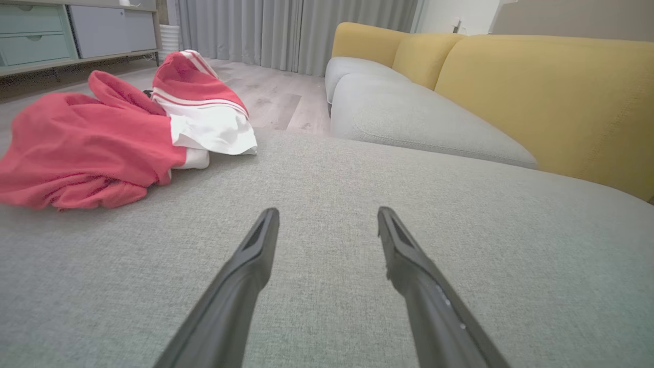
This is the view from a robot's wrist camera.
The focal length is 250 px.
Tell me the distance between the camera and the spot at (x=600, y=338). I need it in m. Just the number. 0.176
Are the camera and the spot at (x=387, y=176) less than 0.7 meters apart? Write 1 for yes and 0 for no. 1
Distance from the spot at (x=479, y=278) to the spot at (x=211, y=24)? I need it in m. Just the number. 4.117
Tell which is farther away: the spot at (x=88, y=32) or the spot at (x=271, y=223). spot at (x=88, y=32)
What distance separates the spot at (x=479, y=278) from the camera? I need it in m. Just the number. 0.203
